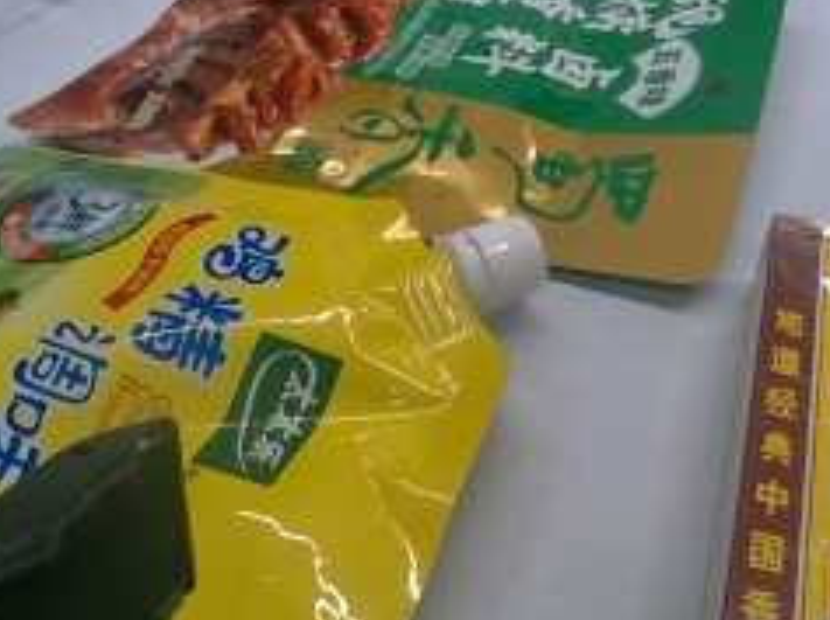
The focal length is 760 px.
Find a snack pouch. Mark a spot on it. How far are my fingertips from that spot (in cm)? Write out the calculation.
Where the fingertips would meet: pixel (552, 442), depth ≈ 11.2 cm
Snack pouch: pixel (485, 99), depth ≈ 24.0 cm
Forward = object depth − fingertip depth = 24.0 − 11.2 = 12.8 cm
Right of the fingertips ≈ -1.1 cm
Down from the fingertips ≈ -10.1 cm
Straight-line distance = √(forward² + right² + down²) = √(12.8² + (-1.1)² + (-10.1)²) = 16.3 cm
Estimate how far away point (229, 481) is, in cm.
14.9
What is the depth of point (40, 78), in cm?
27.9
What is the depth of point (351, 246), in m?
0.183
